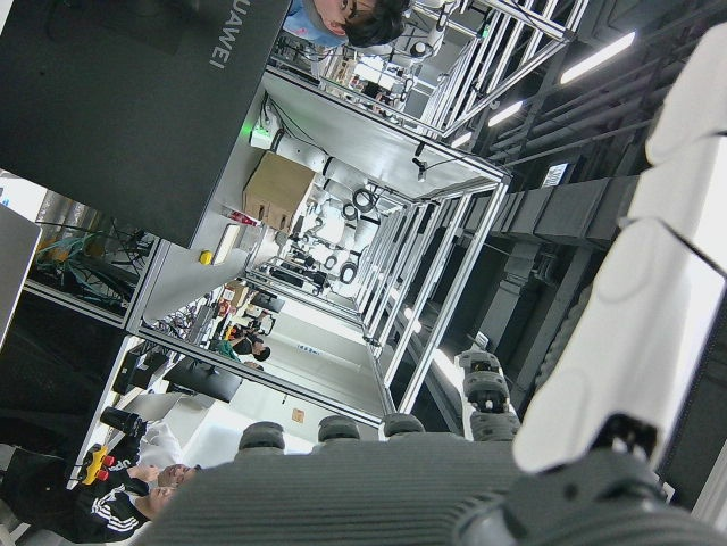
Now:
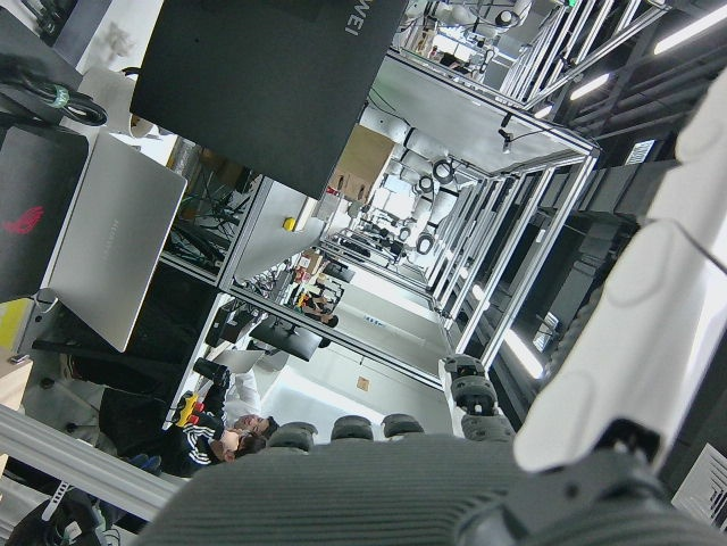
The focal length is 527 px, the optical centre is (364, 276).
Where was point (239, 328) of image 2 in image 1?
[150, 372]
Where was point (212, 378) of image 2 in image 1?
[122, 428]
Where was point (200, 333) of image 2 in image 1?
[106, 381]
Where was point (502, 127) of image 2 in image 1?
[416, 156]
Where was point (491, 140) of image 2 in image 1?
[408, 168]
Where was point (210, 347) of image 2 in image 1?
[119, 395]
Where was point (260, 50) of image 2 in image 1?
[116, 83]
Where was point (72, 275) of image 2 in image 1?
out of view
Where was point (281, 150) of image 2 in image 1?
[144, 193]
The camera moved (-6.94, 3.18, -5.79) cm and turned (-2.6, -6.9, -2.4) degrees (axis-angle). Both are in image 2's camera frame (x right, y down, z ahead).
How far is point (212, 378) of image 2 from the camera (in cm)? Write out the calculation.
Same point in image 1: (122, 428)
Lens distortion: small
Without the rotation = (122, 428) rotated by (2.6, 6.9, 2.4) degrees = (192, 388)
Shift in x = 192 - 212 = -20 px
Pixels from centre = 192 - 364 = -172 px
Depth = (focal length × move right - pixels from centre × move ahead) / shift = (527 × (-6.94) - (-172) × (-5.79)) / (-20) = (-3657.38 - 995.88) / (-20) = -4653.26 / (-20) = 232.7 cm
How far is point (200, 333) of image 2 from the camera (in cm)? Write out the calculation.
Same point in image 1: (106, 381)
Lens distortion: small
Without the rotation = (106, 381) rotated by (2.6, 6.9, 2.4) degrees = (179, 343)
Shift in x = 179 - 200 = -21 px
Pixels from centre = 179 - 364 = -185 px
Depth = (focal length × move right - pixels from centre × move ahead) / shift = (527 × (-6.94) - (-185) × (-5.79)) / (-21) = (-3657.38 - 1071.15) / (-21) = -4728.53 / (-21) = 225.2 cm
